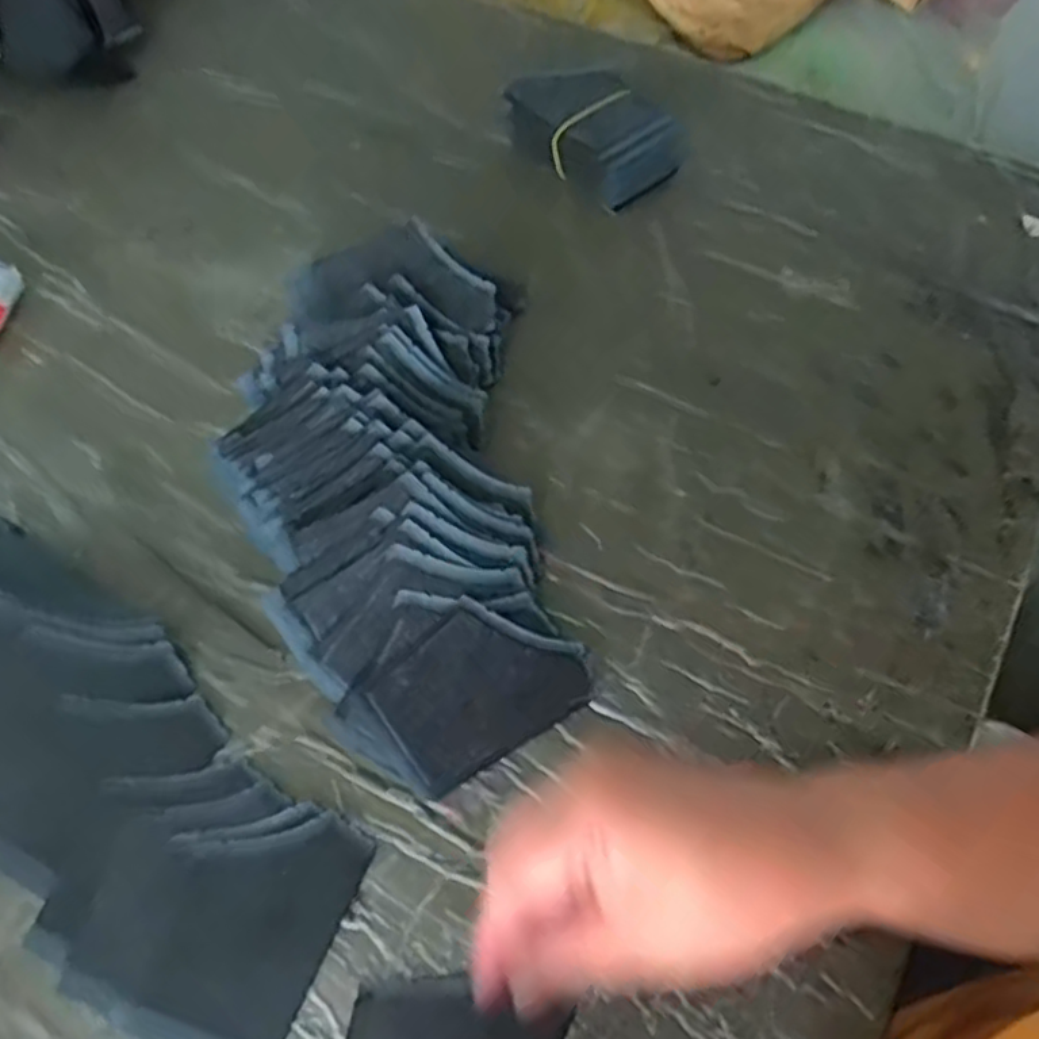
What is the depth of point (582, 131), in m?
0.577
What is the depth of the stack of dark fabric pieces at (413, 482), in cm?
46.1
